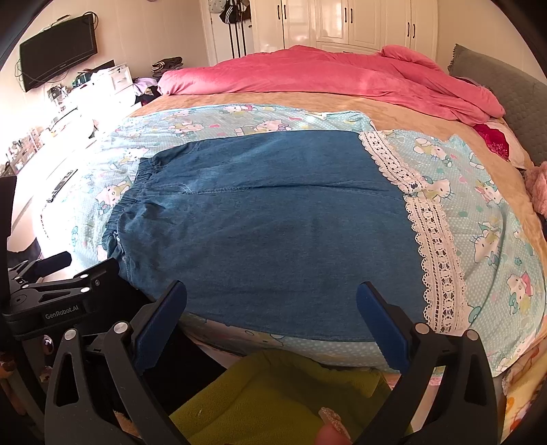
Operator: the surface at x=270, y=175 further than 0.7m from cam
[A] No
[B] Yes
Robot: [A] No
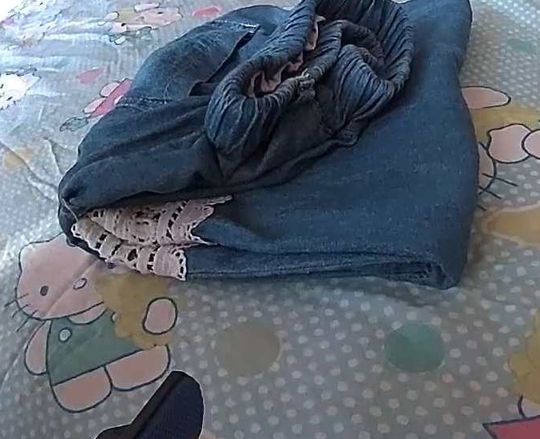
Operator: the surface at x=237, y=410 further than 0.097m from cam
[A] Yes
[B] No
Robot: [A] Yes
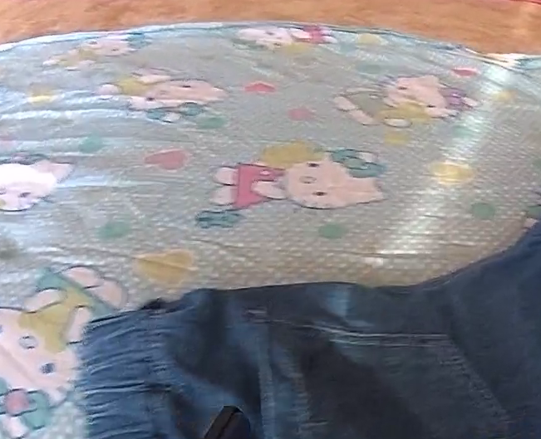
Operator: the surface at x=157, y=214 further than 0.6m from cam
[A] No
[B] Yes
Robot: [A] No
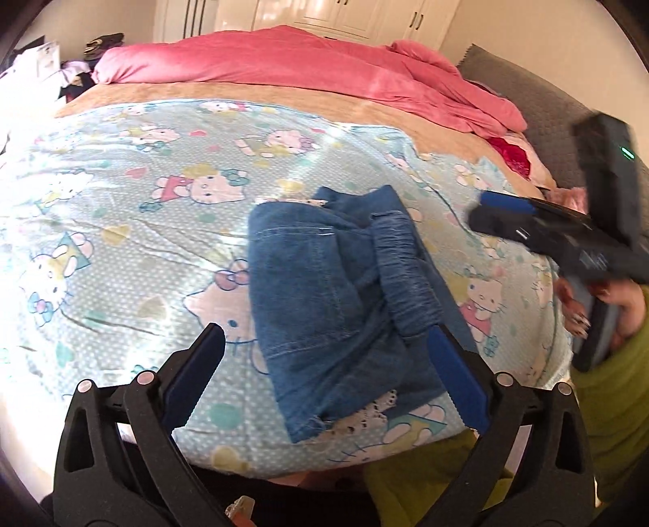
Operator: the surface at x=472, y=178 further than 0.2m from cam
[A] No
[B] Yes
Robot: [B] Yes
